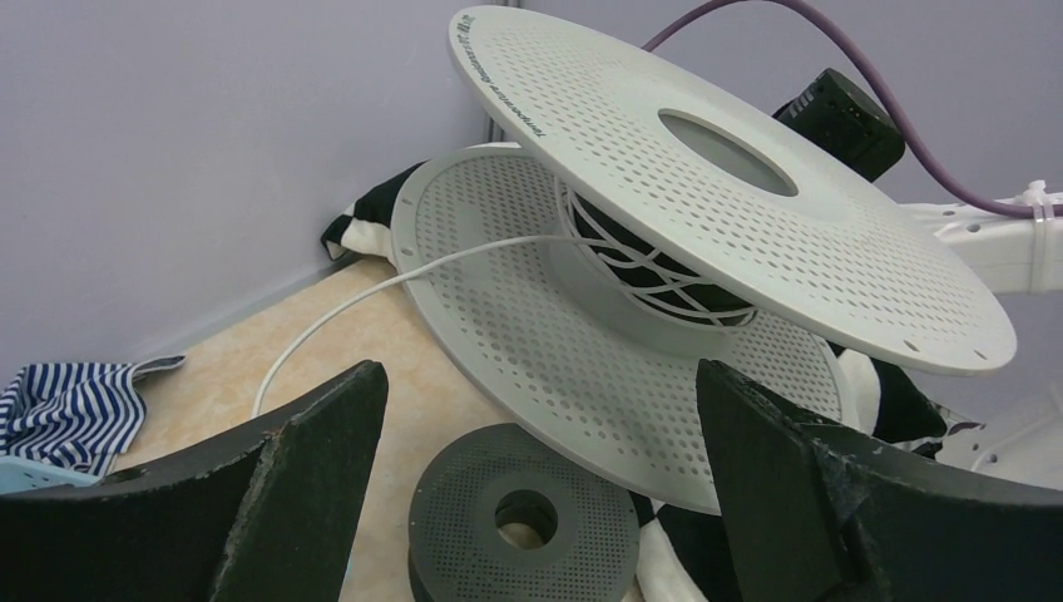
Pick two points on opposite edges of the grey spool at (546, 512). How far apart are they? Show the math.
Actual size ≈ 19.6 cm
Endpoints: (410, 512), (633, 512)
Size in the image = 633 - 410 = 223 px
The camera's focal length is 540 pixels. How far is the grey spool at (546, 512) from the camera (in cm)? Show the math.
Depth = focal length × actual size / size in the image = 540 × 19.6 / 223 = 47.5 cm
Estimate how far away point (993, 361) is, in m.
0.127
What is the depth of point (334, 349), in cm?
66.5
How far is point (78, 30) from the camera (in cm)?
45.1
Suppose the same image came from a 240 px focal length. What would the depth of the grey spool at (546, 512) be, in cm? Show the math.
Depth = focal length × actual size / size in the image = 240 × 19.6 / 223 = 21.1 cm
